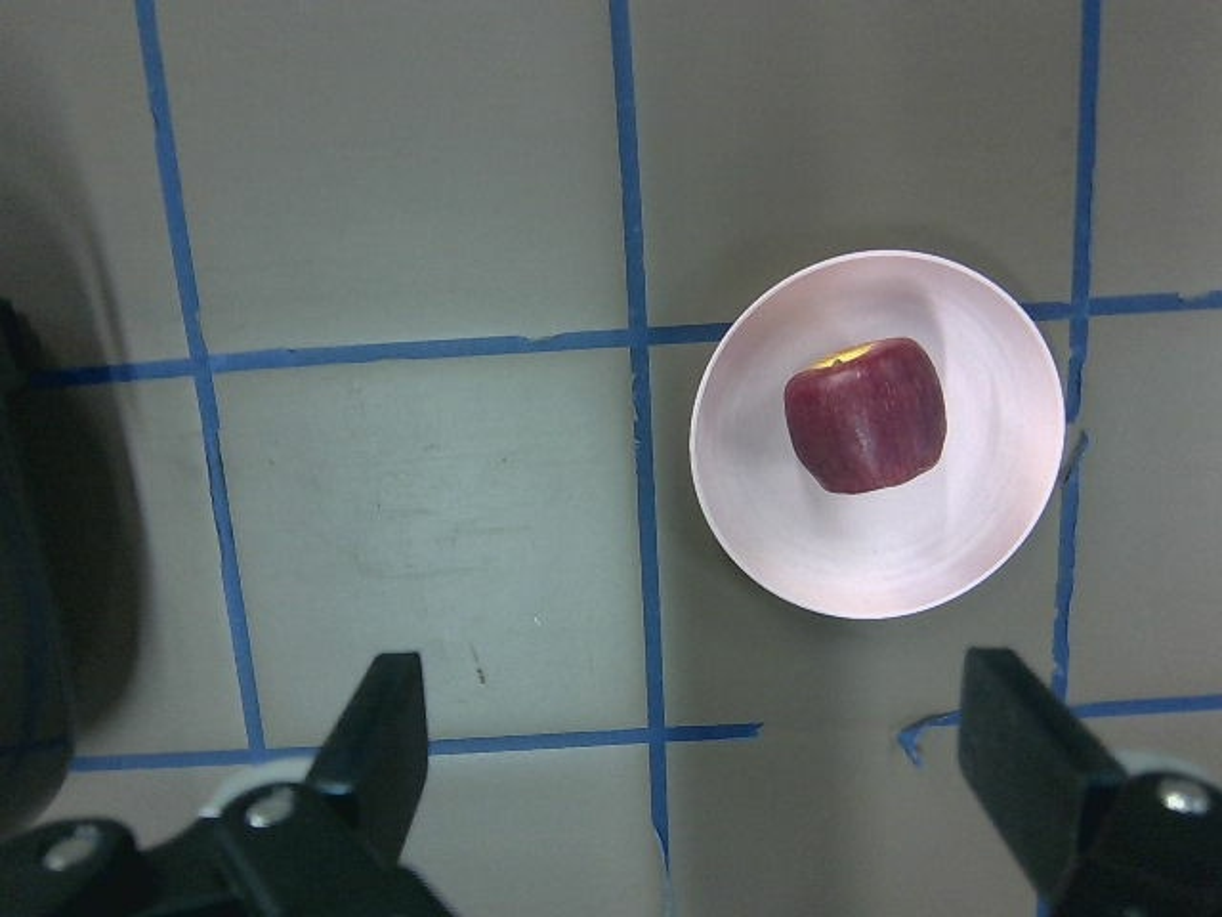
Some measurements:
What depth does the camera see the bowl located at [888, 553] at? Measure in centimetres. 50.5 cm
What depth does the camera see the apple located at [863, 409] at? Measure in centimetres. 41.1 cm
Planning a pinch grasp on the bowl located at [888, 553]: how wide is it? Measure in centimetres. 19.6 cm
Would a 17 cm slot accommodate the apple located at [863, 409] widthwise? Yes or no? yes
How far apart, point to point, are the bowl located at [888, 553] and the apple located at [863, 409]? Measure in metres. 0.127 m
